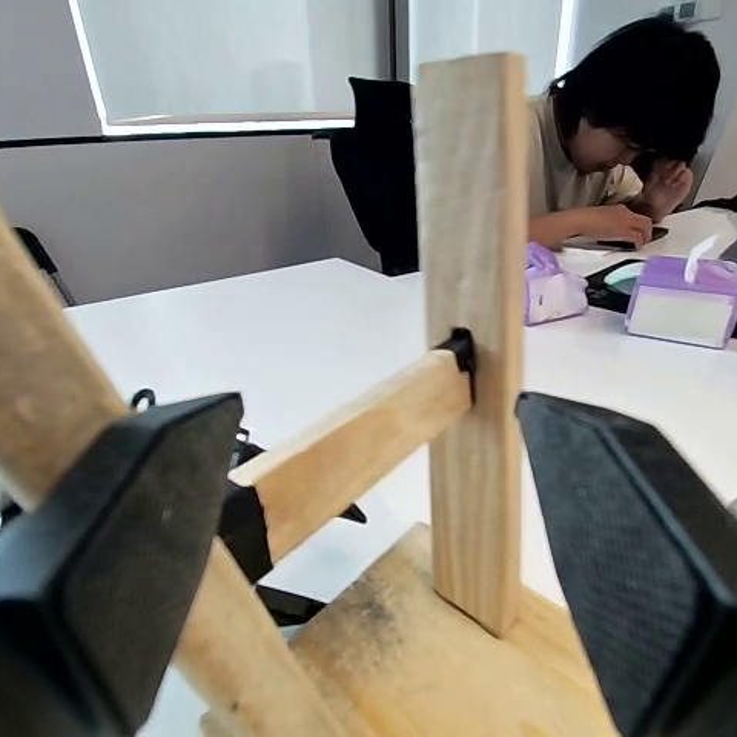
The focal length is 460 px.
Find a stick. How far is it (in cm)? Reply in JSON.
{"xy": [472, 131], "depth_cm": 14.1}
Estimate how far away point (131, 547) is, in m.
0.063
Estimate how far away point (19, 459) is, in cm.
7.5
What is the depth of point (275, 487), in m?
0.125
